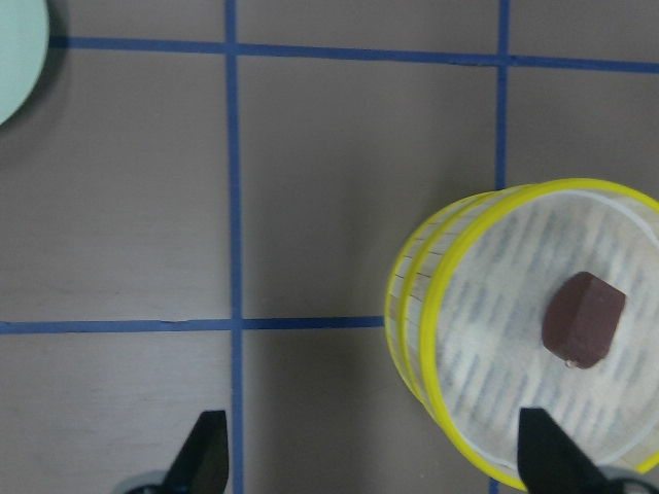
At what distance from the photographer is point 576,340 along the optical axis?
32.3 centimetres

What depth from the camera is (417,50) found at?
1.401 ft

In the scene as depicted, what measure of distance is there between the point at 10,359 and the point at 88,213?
0.141 meters

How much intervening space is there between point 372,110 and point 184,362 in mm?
279

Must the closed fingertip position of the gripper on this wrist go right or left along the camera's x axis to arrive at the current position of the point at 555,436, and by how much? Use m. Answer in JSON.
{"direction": "right", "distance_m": 0.047}

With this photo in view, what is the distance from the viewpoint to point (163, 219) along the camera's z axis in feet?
1.349

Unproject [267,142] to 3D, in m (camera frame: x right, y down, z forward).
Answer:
(-0.059, -0.091, 0.417)

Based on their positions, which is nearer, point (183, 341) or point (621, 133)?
point (183, 341)

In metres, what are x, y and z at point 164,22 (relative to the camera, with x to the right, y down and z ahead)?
(-0.144, -0.190, 0.403)

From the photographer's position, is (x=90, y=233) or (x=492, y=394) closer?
(x=492, y=394)

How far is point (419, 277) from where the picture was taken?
0.349 metres

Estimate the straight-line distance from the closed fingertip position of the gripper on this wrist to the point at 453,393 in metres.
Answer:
0.208

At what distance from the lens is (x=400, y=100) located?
16.84 inches

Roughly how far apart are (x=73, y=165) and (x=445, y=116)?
32.6 centimetres

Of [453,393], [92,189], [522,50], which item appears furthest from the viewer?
[522,50]

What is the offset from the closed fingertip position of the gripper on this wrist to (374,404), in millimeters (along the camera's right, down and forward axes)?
(25, 88, 279)

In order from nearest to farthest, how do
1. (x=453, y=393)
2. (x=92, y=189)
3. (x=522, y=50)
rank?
1. (x=453, y=393)
2. (x=92, y=189)
3. (x=522, y=50)

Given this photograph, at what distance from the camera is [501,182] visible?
44.2 cm

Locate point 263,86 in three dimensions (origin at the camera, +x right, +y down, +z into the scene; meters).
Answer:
(-0.062, -0.139, 0.414)

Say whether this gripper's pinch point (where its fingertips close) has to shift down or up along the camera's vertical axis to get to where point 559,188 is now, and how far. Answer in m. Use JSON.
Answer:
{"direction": "up", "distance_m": 0.097}

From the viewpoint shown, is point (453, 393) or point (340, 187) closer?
point (453, 393)

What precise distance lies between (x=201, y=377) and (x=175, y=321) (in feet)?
0.179

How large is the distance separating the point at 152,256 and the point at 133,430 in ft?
0.507

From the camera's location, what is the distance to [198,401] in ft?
1.385

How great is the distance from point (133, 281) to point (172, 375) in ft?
0.292

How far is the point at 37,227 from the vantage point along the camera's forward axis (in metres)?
0.400

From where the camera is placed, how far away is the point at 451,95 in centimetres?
43.2
